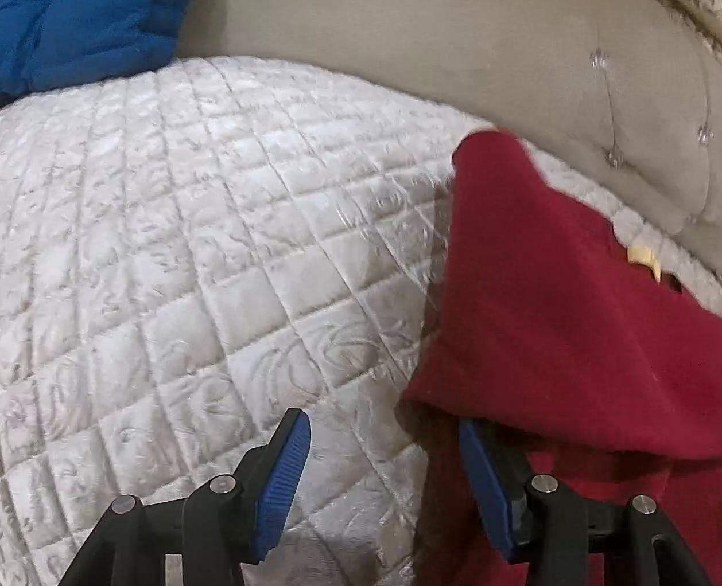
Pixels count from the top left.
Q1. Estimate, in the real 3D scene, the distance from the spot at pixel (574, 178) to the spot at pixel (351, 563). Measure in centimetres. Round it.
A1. approximately 38 centimetres

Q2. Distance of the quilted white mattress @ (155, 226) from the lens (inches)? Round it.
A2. approximately 6 inches

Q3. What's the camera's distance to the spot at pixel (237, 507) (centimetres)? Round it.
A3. approximately 7 centimetres

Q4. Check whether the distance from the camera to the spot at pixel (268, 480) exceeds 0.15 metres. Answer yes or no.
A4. no

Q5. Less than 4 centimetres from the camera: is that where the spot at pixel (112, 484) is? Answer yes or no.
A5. no

